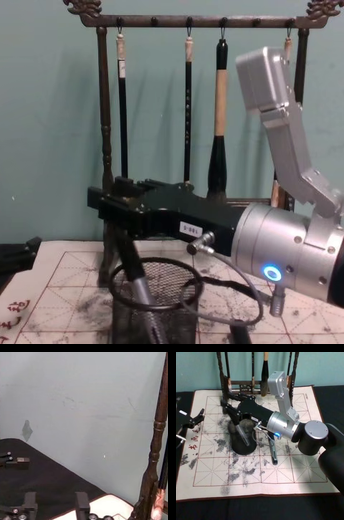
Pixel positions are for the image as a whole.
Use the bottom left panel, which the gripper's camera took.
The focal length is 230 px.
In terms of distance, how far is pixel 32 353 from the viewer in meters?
0.654

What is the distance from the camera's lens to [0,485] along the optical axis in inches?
18.78

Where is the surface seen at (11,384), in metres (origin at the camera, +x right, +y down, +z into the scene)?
(-0.264, -0.190, 0.788)

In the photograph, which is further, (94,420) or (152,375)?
(94,420)

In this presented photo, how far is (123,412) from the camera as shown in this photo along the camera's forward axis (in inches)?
18.76

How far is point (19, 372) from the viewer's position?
28.77 inches

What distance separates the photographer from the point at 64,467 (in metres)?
0.579

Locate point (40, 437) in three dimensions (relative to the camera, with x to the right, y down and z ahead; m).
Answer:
(-0.141, 0.007, 0.714)

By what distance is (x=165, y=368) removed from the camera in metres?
0.270

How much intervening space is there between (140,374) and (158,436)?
17.5 cm

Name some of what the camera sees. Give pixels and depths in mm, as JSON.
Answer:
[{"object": "tall wooden brush rack", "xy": [159, 434], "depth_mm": 294}]

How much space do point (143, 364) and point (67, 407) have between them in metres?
0.229

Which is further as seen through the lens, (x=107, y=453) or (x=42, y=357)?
(x=42, y=357)

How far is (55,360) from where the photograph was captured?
0.584m

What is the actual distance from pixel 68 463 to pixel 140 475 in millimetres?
219

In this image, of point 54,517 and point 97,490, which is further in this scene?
point 97,490

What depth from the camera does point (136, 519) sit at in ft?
1.077

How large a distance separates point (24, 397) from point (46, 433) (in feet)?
0.528
